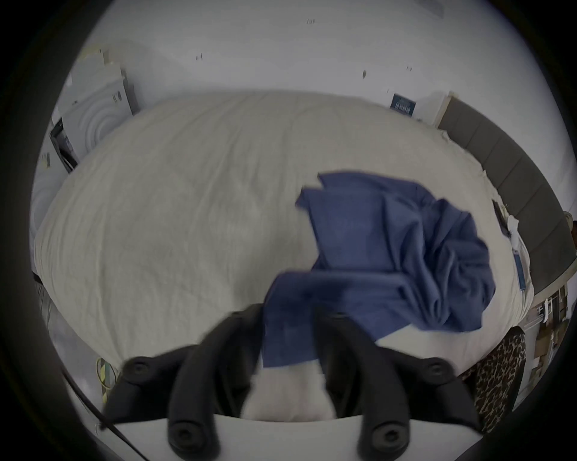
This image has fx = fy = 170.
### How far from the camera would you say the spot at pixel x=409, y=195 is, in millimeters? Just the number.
267

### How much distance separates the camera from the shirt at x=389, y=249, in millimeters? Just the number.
200

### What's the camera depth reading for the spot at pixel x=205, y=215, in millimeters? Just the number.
216

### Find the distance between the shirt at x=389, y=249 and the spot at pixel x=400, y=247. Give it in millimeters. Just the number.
15

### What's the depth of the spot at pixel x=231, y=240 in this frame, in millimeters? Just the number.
199

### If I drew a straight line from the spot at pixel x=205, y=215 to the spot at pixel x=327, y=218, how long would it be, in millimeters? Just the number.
166

